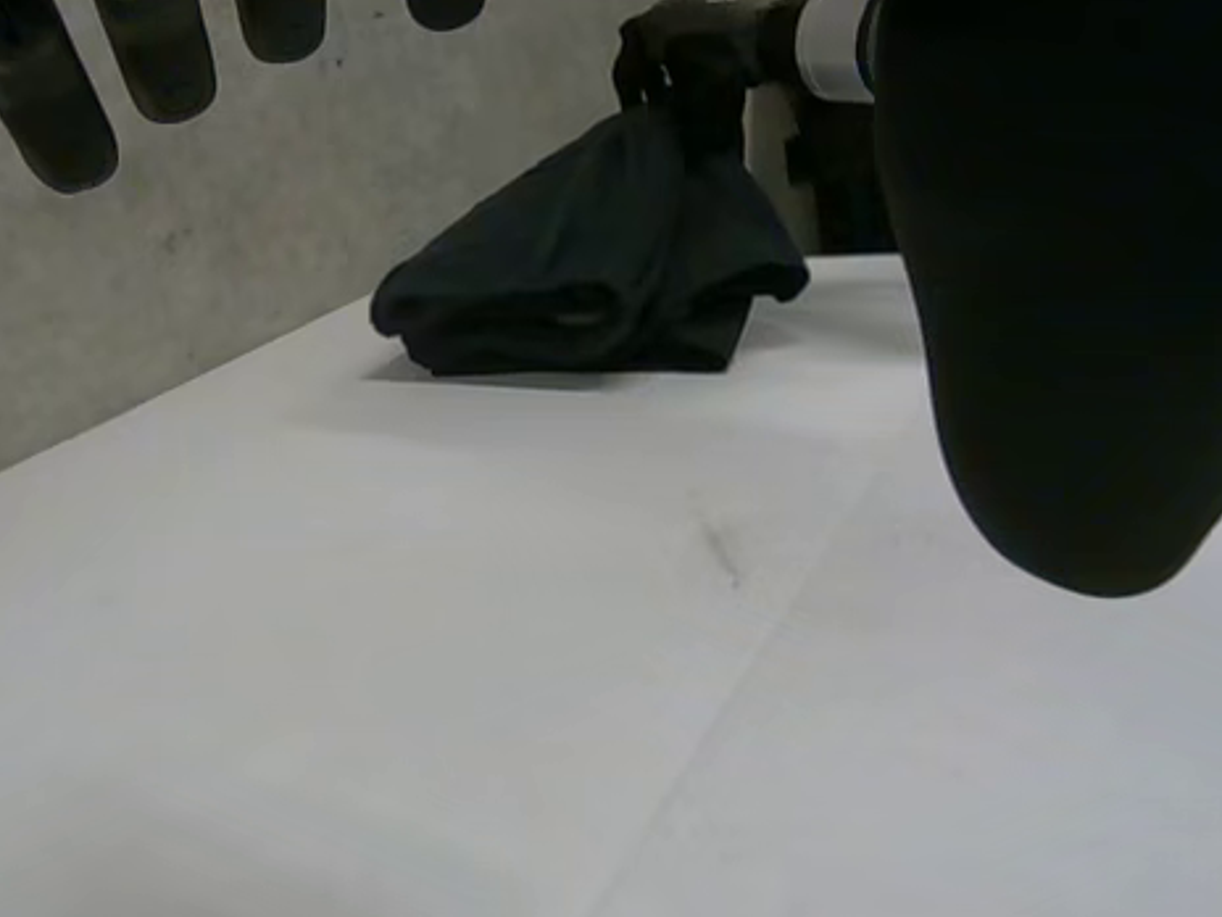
Determine the length of the cloth @ (x=622, y=259). (Unit: centimeters) Roughly is fine. Just the number.
Answer: 21
